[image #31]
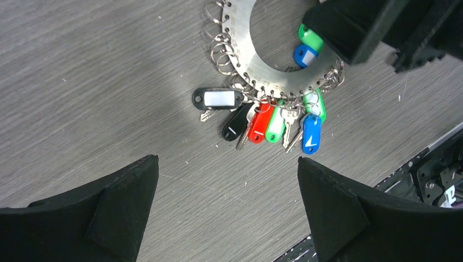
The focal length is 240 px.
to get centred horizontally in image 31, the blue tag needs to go left.
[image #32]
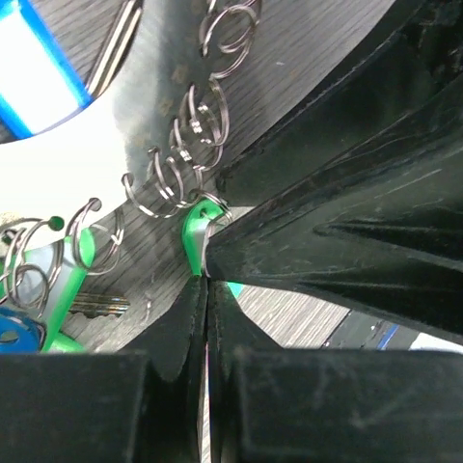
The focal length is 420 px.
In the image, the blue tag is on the left.
